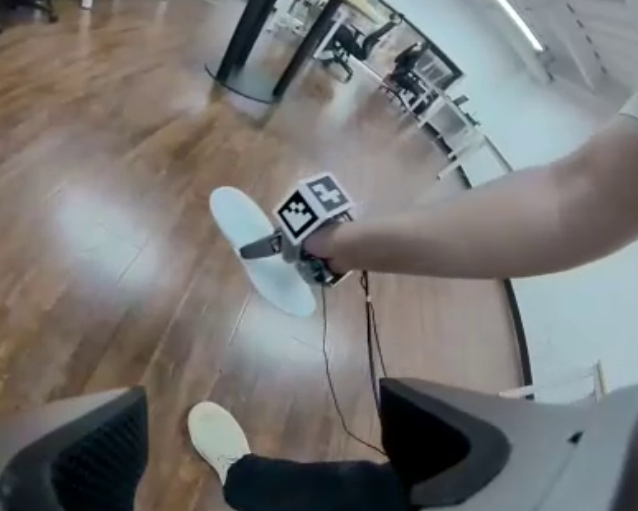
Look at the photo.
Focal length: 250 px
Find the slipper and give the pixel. column 238, row 220
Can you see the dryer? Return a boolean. False
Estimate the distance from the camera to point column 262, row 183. About 0.990m.
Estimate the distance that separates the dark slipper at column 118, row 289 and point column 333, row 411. The camera can't see the dark slipper from here.
